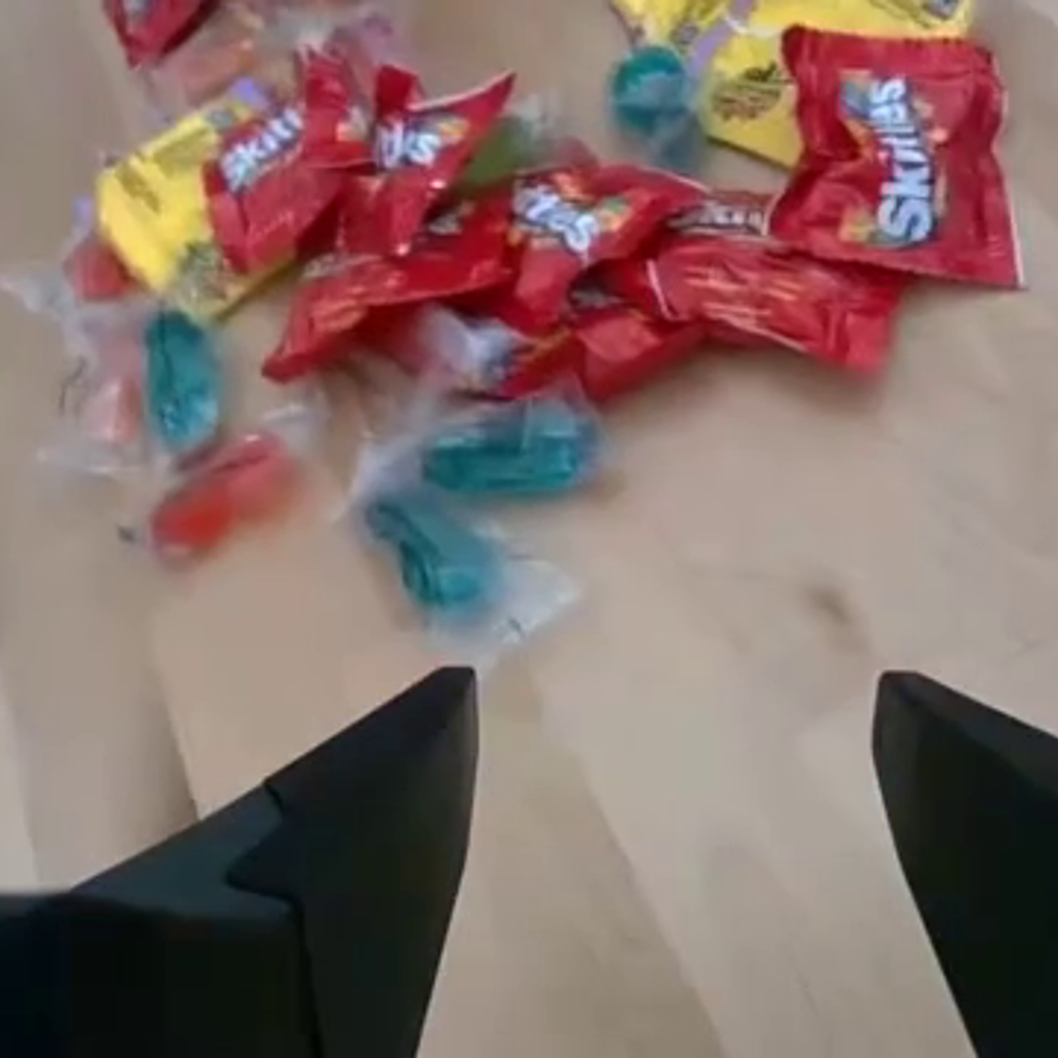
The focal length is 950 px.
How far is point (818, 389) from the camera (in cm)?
25.8
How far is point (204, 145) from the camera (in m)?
0.34
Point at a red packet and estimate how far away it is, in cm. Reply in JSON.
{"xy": [891, 204], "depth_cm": 26.0}
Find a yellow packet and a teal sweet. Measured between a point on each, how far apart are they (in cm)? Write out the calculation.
Yellow packet: at (721, 57), depth ≈ 31.1 cm
Teal sweet: at (180, 351), depth ≈ 30.2 cm
Difference across the image ≈ 20.0 cm
Depth difference = 31.1 - 30.2 = 0.9 cm
Distance = √(difference across the image² + depth difference²) = √(20.0² + 0.9²) = 20.0 cm
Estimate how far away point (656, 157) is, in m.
0.30
